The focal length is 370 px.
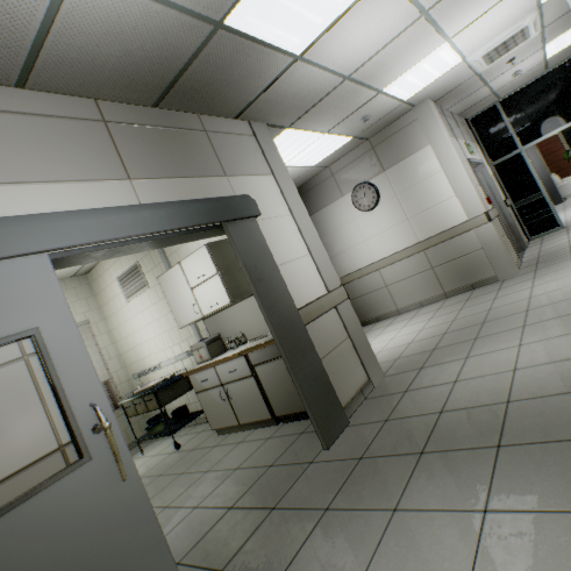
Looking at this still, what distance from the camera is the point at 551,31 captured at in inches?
209

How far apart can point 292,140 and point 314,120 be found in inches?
18.8

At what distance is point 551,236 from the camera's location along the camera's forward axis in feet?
25.1

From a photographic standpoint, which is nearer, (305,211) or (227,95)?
(227,95)

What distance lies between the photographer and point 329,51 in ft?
11.3

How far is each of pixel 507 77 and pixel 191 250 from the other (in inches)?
266

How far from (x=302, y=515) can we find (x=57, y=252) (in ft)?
7.33

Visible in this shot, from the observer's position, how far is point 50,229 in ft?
7.25

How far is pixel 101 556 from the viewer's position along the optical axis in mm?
1968

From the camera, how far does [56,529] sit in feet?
6.17

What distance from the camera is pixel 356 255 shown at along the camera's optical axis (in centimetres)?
753

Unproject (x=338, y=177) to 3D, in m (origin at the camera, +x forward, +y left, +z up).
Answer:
(7.29, -1.09, 2.21)

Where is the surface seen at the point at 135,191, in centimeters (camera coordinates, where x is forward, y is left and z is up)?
(283, 113, 73)

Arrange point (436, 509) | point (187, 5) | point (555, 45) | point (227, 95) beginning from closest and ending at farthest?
point (436, 509), point (187, 5), point (227, 95), point (555, 45)

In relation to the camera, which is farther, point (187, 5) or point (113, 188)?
point (113, 188)

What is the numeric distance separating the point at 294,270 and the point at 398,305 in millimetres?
4082

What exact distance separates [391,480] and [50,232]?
2.53 m

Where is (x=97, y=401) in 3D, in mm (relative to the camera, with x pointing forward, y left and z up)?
(2153, 1013, -615)

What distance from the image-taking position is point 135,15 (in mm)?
2234

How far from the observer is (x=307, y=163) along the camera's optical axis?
6.55m

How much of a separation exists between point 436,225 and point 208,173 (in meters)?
4.53

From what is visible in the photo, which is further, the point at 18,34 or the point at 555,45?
the point at 555,45

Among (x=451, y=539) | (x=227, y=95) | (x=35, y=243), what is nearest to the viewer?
(x=451, y=539)
